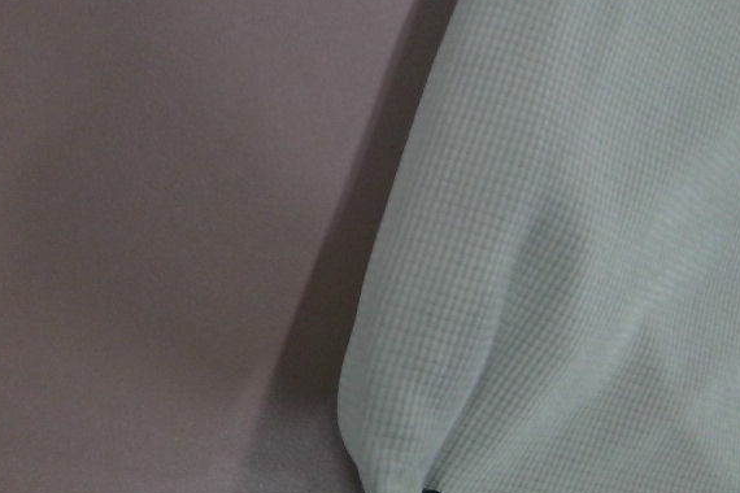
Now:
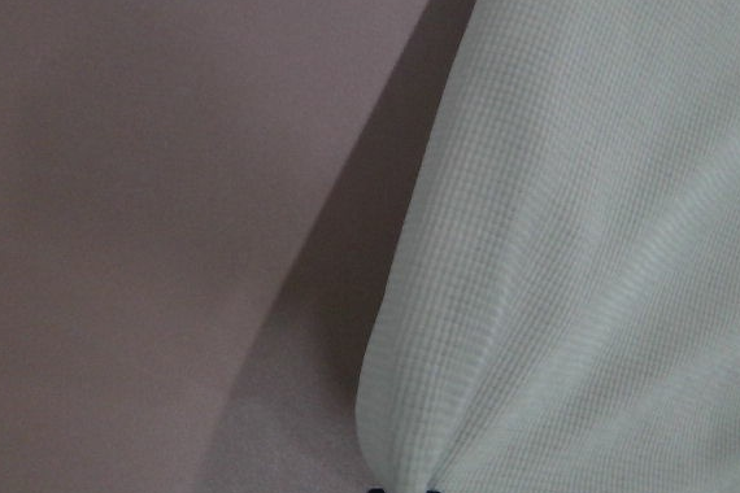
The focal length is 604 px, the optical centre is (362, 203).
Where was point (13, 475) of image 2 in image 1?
out of view
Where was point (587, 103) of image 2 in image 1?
[529, 84]
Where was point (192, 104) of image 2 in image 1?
[50, 83]
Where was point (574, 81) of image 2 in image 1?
[513, 58]
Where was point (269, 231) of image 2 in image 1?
[148, 237]
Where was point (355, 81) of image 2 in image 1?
[253, 57]
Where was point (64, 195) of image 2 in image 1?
out of view
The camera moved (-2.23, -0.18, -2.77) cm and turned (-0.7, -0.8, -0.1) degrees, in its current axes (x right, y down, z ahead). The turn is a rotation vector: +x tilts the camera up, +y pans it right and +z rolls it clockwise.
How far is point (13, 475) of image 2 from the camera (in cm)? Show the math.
Same point in image 1: out of view, so can't triangulate
Depth by eye ≈ 15.8 cm
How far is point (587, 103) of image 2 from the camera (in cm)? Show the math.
Same point in image 1: (529, 84)
Lens distortion: small
Without the rotation = (529, 84) rotated by (0.7, 0.8, 0.1) degrees = (539, 76)
Disparity in x = 539 - 587 = -48 px
Pixels from centre = 539 - 362 = 177 px
Depth = (focal length * move right - pixels from centre * move ahead) / disparity = (604 * (-2.23) - 177 * (-2.77)) / (-48) = (-1346.92 - (-490.29)) / (-48) = -856.63 / (-48) = 17.8 cm
